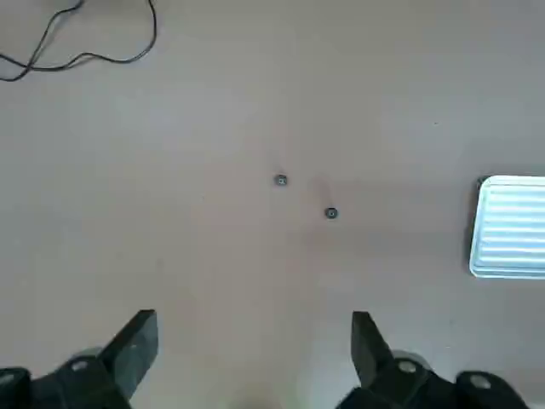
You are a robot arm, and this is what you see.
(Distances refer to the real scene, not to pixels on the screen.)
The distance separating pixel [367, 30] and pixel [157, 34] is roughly 37 cm.
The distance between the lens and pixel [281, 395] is 70 cm.
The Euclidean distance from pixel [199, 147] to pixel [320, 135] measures 22 cm.
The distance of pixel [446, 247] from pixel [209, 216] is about 46 cm.
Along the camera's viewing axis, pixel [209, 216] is 63 cm out.
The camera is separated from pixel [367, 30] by 57 cm.
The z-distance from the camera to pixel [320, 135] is 60 cm.
